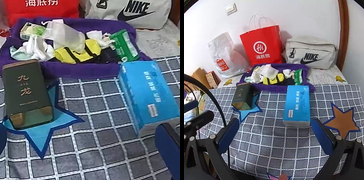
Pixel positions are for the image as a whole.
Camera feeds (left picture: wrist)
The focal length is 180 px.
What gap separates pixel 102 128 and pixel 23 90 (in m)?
0.17

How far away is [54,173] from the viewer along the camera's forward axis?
287mm

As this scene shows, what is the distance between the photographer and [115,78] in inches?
17.24

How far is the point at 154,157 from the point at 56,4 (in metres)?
0.47

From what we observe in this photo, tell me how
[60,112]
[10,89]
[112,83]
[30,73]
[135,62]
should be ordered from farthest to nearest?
[112,83], [135,62], [60,112], [30,73], [10,89]

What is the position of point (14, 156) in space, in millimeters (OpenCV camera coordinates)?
(-132, 122, 294)

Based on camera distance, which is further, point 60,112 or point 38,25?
point 38,25

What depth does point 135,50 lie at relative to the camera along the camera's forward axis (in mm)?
457

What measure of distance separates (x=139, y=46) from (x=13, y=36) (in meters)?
0.37

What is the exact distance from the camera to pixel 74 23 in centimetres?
53.3

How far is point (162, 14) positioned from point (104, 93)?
1.302ft

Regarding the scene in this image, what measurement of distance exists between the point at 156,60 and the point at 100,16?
0.22m

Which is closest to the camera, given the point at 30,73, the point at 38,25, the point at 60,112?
the point at 30,73

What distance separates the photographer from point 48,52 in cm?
44.7

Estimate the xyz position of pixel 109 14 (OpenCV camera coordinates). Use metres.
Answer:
(0.064, -0.236, 0.538)

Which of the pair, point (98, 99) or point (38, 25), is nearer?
point (98, 99)

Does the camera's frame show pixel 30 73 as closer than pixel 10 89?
No

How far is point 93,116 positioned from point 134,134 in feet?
0.30

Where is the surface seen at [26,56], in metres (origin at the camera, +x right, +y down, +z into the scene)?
(-0.148, -0.075, 0.402)

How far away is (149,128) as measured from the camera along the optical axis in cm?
32.6

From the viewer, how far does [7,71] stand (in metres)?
0.33

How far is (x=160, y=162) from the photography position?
0.32 metres

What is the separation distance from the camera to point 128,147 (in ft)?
1.09
